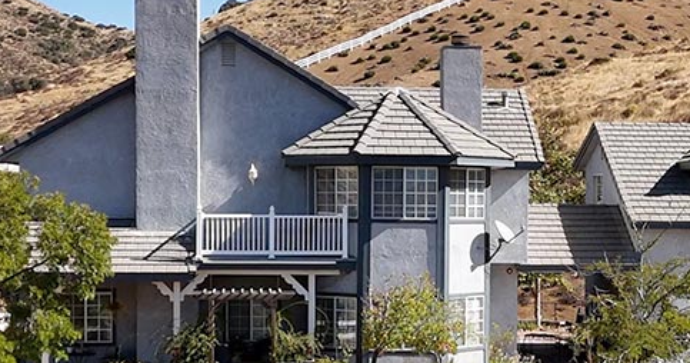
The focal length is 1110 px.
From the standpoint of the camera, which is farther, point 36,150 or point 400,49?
point 400,49

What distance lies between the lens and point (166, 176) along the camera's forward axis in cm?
2497

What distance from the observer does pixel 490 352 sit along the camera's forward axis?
83.3 feet

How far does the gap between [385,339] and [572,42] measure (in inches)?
2310

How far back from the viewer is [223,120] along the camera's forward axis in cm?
2543

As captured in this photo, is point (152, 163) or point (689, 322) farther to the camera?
point (152, 163)

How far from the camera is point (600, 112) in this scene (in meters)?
56.7

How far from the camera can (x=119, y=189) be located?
1010 inches

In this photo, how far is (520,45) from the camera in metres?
77.5

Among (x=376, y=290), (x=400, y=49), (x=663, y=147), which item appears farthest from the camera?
(x=400, y=49)

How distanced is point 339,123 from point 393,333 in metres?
5.26

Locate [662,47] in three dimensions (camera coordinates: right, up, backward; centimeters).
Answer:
(2165, 919, -7471)

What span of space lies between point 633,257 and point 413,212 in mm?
6668

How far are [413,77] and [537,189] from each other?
31261mm

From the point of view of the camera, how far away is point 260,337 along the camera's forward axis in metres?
25.1

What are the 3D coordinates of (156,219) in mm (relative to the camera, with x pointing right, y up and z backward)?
(-4081, -839, -24973)

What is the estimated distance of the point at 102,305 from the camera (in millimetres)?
24974

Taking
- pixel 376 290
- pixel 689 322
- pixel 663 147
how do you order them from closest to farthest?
pixel 689 322, pixel 376 290, pixel 663 147

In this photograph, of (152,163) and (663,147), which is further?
(663,147)

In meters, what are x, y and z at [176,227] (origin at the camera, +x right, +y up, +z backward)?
(-3.65, -1.02, -24.90)

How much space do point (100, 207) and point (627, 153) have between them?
45.1 feet

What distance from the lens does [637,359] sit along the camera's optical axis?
1960cm

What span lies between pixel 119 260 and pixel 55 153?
3.47 m
